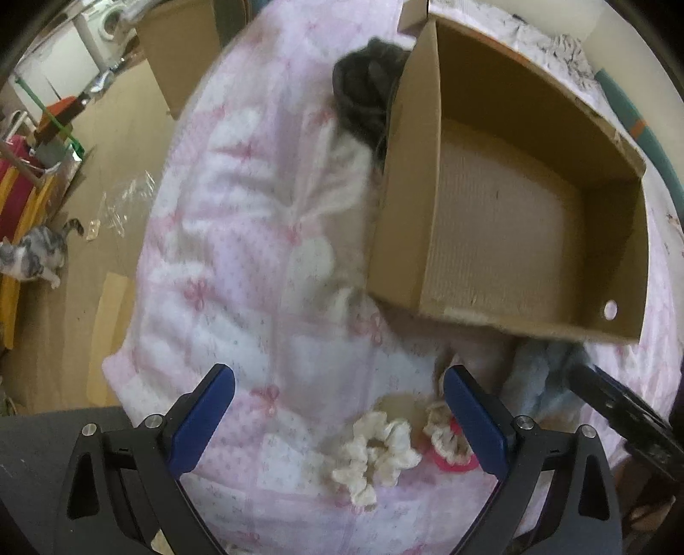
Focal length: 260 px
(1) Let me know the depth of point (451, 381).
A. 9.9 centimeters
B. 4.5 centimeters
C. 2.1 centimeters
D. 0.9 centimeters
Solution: A.
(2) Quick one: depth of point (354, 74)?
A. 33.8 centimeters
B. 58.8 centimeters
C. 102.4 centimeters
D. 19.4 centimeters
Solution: D.
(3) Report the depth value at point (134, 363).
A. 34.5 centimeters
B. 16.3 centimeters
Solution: B.
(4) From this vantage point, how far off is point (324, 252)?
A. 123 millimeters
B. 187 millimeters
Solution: B.
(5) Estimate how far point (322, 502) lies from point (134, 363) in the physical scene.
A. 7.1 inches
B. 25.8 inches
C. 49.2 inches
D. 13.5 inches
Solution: A.
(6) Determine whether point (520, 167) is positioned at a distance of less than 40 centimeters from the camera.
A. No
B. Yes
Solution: B.
